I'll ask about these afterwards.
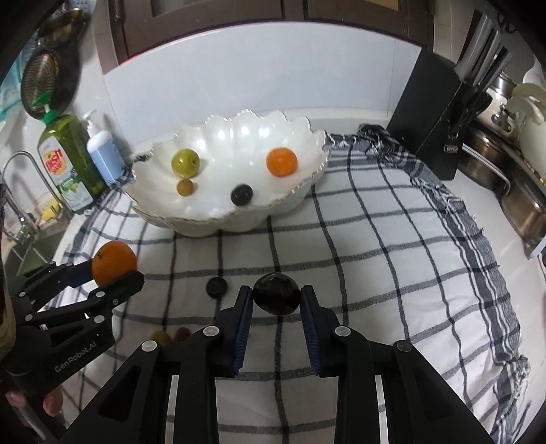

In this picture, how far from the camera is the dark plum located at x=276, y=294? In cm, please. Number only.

11.6

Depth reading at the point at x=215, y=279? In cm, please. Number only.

20.0

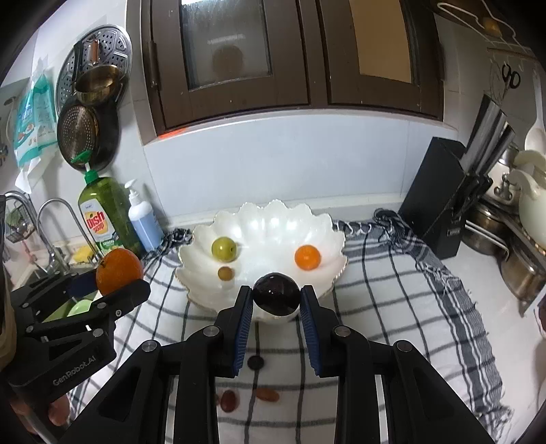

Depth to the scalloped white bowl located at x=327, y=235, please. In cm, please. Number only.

37.3

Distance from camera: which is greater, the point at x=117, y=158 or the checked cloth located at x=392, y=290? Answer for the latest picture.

point at x=117, y=158

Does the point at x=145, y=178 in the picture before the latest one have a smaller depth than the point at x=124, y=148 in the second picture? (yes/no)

yes

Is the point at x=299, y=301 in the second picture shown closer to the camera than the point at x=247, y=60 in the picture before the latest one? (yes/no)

yes

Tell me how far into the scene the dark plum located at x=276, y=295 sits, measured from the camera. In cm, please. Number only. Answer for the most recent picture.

11.6

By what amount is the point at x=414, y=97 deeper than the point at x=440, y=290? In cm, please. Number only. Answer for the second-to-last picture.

7.9

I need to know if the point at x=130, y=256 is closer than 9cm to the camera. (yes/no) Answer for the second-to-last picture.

no

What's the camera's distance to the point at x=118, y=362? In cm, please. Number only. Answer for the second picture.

22.8

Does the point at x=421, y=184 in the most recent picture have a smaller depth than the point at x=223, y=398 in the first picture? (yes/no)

no

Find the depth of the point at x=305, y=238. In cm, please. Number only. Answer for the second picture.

41.3

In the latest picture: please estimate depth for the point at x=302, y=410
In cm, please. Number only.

18.6

